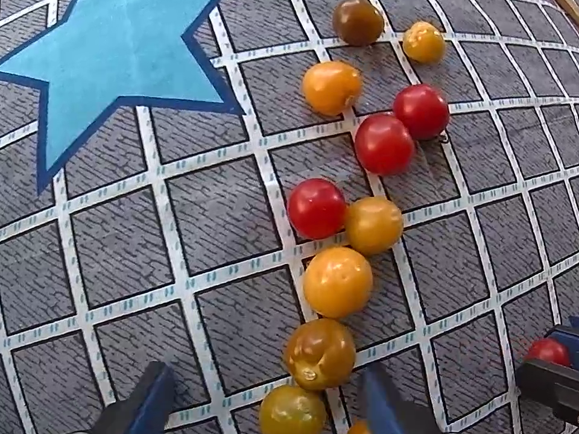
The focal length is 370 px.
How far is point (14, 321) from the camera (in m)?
0.12
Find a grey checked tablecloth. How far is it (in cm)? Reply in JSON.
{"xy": [140, 253], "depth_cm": 12.9}
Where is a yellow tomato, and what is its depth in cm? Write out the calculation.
Position in the image: (291, 416)
Edge pixels: (258, 416), (327, 416)
Span in the image = 327 - 258 = 69 px
Actual span ≈ 2.3 cm
Distance from the camera = focal length × actual span / span in the image = 370 × 2.3 / 69 = 12.3 cm
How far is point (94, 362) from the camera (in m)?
0.12
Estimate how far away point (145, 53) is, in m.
0.14
